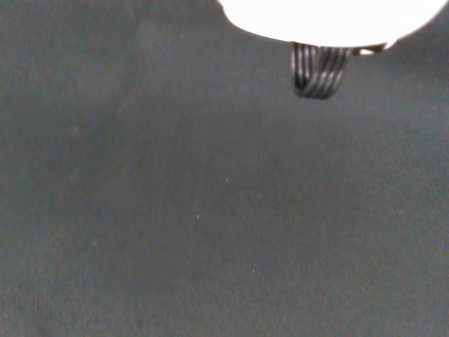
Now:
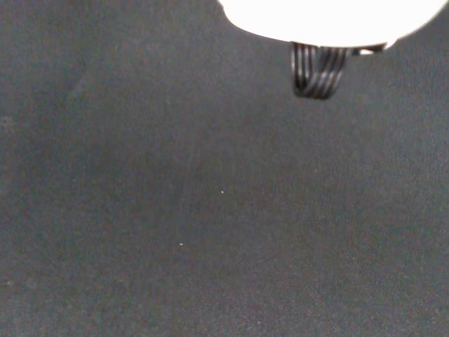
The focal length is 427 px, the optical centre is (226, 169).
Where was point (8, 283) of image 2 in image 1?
[75, 243]
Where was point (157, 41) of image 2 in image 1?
[177, 68]
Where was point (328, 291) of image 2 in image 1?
[302, 248]
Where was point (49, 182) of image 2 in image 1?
[102, 172]
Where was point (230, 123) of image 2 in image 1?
[231, 128]
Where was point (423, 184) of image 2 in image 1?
[373, 172]
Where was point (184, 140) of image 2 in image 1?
[198, 141]
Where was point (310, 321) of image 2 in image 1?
[289, 269]
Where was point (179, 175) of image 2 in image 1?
[194, 166]
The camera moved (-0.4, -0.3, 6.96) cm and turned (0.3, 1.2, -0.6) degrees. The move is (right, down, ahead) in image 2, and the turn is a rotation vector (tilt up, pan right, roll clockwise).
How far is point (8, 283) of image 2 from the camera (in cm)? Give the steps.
Same point in image 1: (75, 243)
Lens distortion: small
With the camera's turn undone = (75, 243) rotated by (-0.3, -1.2, 0.6) degrees = (64, 244)
Parallax in x = 64 - 8 = 56 px
Pixels from centre = 64 - 226 = -162 px
Depth = (focal length × move right - pixels from centre × move ahead) / parallax = (427 × (-0.4) - (-162) × 6.96) / 56 = (-170.8 - (-1127.52)) / 56 = 956.72 / 56 = 17.1 cm
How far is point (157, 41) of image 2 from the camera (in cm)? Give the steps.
Same point in image 1: (177, 68)
Lens distortion: small
With the camera's turn undone = (177, 68) rotated by (-0.3, -1.2, 0.6) degrees = (169, 70)
Parallax in y = 70 - 41 = 29 px
Pixels from centre = 70 - 169 = -99 px
Depth = (focal length × move down - pixels from centre × move ahead) / parallax = (427 × (-0.3) - (-99) × 6.96) / 29 = (-128.1 - (-689.04)) / 29 = 560.94 / 29 = 19.3 cm
